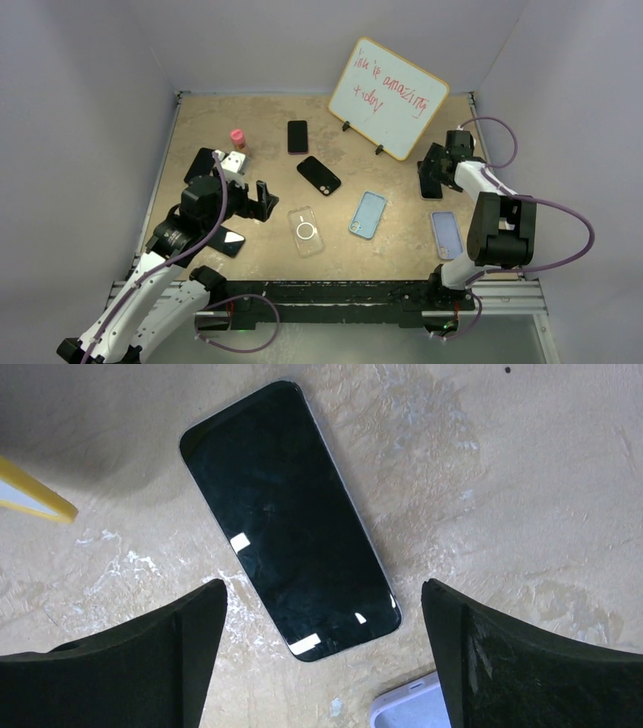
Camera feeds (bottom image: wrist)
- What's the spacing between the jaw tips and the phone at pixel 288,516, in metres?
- 0.049 metres
